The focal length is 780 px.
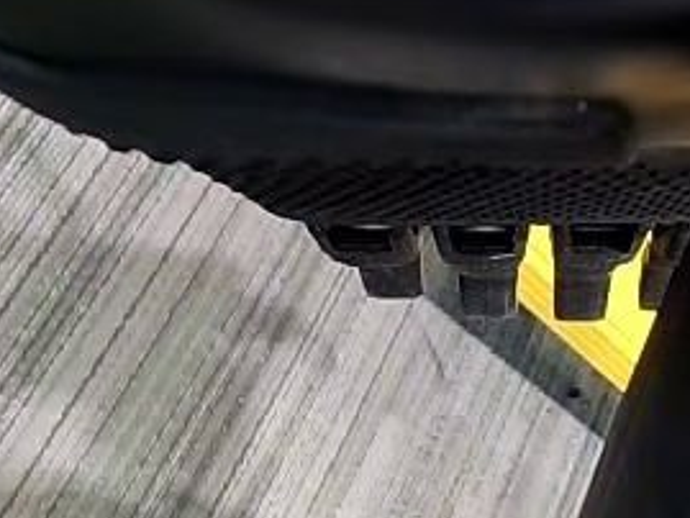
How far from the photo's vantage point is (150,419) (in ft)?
1.92

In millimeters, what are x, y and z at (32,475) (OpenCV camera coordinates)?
(-196, 143, 554)

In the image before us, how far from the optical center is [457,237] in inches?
5.86

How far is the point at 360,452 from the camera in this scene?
64.6 cm

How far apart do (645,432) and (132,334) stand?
55.3 cm

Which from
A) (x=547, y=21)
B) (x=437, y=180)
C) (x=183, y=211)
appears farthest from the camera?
(x=183, y=211)

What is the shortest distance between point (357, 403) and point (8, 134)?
30.0 cm

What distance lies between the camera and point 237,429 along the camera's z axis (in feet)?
1.99

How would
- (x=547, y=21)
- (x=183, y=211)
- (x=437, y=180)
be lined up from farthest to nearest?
(x=183, y=211) → (x=437, y=180) → (x=547, y=21)

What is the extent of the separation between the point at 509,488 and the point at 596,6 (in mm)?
713

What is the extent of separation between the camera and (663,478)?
0.06 meters

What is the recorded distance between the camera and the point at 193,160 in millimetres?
77

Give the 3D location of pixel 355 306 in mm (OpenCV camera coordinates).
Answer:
(9, 41, 672)

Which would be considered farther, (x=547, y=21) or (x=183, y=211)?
(x=183, y=211)

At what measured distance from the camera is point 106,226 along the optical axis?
601 mm

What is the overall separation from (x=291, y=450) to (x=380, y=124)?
58.1cm

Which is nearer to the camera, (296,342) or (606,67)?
(606,67)

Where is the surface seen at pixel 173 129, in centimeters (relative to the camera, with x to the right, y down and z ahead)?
(-1.3, -1.0, 6.9)

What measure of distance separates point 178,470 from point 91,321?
0.12 m

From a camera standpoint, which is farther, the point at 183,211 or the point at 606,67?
the point at 183,211

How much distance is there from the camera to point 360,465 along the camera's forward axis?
644mm

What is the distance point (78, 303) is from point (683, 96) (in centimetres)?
56.7

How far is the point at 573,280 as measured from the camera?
15.5 cm
